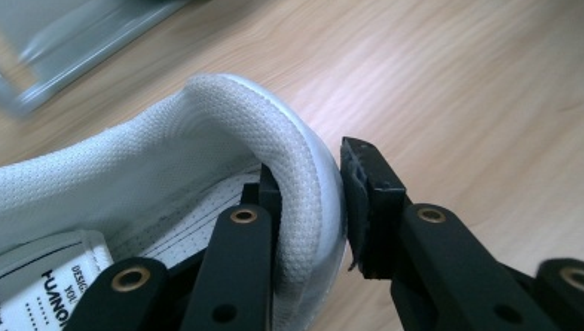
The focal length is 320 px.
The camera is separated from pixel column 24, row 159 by 19.5 cm.
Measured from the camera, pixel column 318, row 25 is 23.7 cm away.
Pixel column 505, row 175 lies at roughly 21.1 cm from the camera.
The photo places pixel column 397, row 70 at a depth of 23.0 cm.
